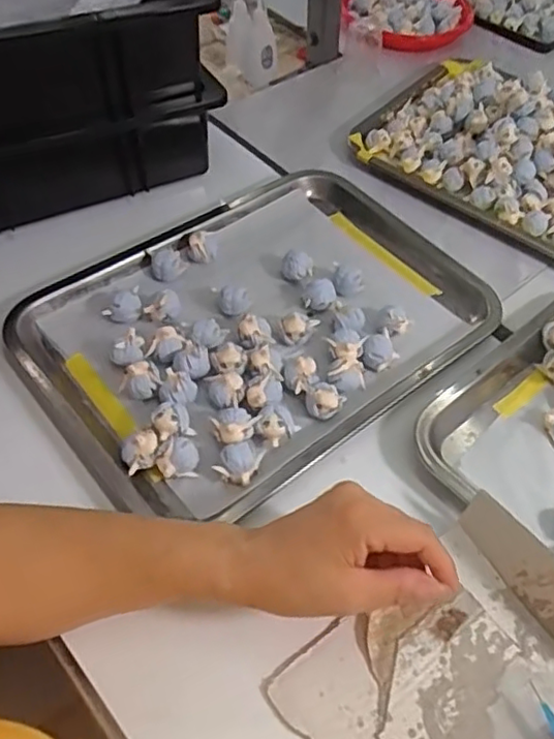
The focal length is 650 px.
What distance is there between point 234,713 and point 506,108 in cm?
61.8

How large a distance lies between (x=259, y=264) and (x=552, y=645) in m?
0.383

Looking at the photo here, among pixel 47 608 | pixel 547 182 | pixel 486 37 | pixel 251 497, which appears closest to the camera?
pixel 47 608

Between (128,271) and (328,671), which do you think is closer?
(328,671)

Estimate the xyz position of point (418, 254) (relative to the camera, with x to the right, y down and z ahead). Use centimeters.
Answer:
(13.6, -11.0, 61.4)

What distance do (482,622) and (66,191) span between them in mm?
514

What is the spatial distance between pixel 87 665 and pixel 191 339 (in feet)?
0.784

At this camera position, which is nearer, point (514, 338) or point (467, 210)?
point (514, 338)

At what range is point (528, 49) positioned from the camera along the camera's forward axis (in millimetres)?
871

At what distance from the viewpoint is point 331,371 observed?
0.496 meters

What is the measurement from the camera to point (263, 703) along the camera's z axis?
0.373 meters

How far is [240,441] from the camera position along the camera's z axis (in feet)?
1.502

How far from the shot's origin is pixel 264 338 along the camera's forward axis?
0.517 metres

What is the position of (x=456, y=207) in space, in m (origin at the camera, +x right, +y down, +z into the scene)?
(0.187, -0.169, 0.662)

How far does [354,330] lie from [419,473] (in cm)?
12.7

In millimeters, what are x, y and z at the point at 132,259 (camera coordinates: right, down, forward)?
(-126, -96, 579)

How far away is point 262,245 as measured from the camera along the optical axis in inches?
23.80

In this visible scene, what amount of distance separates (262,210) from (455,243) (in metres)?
0.193

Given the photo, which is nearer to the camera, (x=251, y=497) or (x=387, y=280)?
(x=251, y=497)

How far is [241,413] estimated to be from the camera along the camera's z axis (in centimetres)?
47.2

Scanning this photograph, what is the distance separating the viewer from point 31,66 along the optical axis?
50.9 cm

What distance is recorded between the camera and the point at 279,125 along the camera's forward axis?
2.481 feet

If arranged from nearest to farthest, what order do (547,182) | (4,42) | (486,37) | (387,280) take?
(4,42), (387,280), (547,182), (486,37)
